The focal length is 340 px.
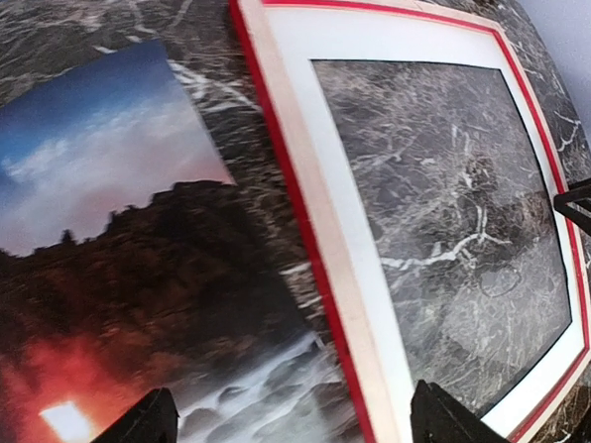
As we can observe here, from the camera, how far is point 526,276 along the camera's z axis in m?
0.276

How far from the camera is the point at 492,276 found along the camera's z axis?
256 mm

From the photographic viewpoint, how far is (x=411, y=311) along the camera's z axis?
218mm

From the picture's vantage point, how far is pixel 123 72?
0.569 feet

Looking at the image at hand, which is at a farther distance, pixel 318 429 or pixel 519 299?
pixel 519 299

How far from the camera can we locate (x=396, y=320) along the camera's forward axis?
21.3cm

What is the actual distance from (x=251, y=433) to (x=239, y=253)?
0.337 feet

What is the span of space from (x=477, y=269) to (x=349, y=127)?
0.153 m

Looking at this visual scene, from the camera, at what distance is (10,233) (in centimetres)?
13.7

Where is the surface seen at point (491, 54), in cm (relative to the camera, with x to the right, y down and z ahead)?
(23.1, -19.7, 32.1)

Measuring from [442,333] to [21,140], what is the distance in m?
0.305

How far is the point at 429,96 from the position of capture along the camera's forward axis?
0.868ft

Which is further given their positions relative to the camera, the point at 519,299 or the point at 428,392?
the point at 519,299

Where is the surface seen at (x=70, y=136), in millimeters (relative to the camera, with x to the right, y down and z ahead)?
(-125, -48, 157)

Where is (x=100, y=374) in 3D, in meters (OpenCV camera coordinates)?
(-0.100, 0.078, 0.142)

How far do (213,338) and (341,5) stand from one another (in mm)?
263

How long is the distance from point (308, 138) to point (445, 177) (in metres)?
0.128

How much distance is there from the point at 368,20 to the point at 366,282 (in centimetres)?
21.6

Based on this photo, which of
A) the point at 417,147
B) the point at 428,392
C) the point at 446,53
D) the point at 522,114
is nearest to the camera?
the point at 428,392

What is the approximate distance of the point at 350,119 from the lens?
8.97 inches

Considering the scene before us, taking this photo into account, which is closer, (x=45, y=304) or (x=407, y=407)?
(x=45, y=304)

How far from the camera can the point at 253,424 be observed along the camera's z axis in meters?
0.165

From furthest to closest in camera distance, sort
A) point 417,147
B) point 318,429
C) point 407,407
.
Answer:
point 417,147 > point 407,407 > point 318,429
